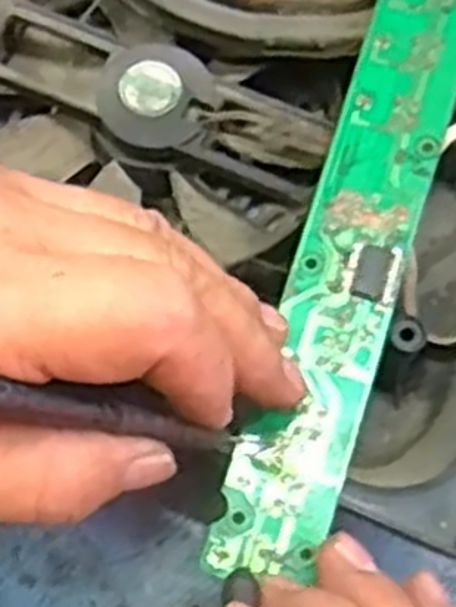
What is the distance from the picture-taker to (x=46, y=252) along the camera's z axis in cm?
22.1

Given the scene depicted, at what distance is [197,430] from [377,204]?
0.319 ft

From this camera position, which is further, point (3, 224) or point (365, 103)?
point (365, 103)

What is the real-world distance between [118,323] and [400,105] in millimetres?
145

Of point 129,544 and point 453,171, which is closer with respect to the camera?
point 129,544

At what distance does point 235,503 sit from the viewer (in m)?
0.279

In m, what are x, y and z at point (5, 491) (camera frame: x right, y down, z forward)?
(-0.050, 0.042, 0.230)

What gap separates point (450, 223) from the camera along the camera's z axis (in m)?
0.356

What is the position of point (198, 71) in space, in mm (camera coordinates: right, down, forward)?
(-10, -72, 344)

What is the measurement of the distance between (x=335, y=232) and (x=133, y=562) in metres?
0.117

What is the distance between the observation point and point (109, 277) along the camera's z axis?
0.219 metres

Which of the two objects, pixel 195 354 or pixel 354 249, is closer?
pixel 195 354

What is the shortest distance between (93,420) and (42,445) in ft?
0.043

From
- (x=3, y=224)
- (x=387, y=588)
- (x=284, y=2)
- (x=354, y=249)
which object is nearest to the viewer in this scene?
(x=3, y=224)

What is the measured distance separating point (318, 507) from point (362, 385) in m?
0.038

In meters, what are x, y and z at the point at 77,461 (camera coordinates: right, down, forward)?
(-0.034, 0.036, 0.234)

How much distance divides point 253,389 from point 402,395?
0.274ft

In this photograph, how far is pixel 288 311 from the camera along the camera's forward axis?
0.989 feet

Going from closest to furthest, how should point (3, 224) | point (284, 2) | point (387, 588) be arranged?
point (3, 224), point (387, 588), point (284, 2)

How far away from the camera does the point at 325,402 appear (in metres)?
0.292

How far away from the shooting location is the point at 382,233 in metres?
0.311

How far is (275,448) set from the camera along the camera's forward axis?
0.286m

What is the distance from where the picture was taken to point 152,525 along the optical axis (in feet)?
1.062
